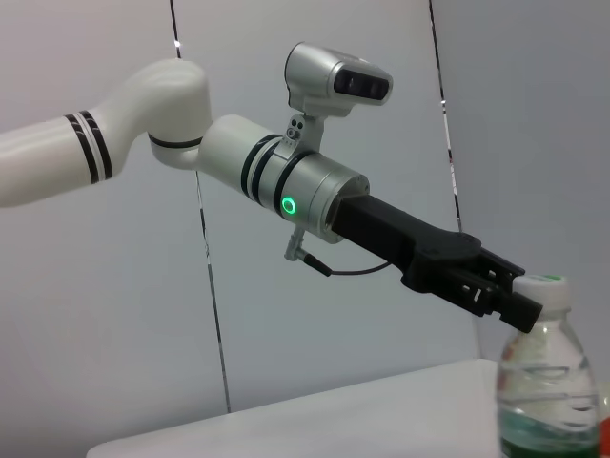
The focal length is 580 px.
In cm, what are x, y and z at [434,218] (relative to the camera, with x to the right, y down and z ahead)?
(19.6, -1.8, 92.3)

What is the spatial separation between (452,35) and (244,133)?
1.725 feet

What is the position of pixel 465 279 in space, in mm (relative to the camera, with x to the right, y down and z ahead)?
(109, 35, 410)

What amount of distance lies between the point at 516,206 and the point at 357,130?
26.0 cm

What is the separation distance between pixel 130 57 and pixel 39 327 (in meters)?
0.385

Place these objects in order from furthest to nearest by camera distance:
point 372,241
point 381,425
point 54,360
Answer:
point 54,360, point 381,425, point 372,241

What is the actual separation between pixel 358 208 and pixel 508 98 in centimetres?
43.9

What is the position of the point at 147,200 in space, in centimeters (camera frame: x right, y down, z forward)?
(-23.0, -4.1, 81.1)

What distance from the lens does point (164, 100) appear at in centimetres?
46.5

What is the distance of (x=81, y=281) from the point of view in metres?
0.789

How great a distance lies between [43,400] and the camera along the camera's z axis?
0.769 m

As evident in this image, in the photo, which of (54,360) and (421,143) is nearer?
(54,360)

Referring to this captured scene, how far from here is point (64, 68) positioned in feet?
2.566

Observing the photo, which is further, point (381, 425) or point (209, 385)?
point (209, 385)

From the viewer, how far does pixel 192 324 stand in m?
0.826

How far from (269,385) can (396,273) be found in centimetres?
26.0

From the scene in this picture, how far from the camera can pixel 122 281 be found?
802 millimetres

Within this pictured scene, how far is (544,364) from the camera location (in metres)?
0.397

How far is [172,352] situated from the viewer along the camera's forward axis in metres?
0.818

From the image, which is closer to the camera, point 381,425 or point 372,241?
point 372,241

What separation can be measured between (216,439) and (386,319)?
32.2 cm

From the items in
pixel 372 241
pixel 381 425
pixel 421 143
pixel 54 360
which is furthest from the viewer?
pixel 421 143

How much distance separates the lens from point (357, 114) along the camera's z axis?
89.2cm
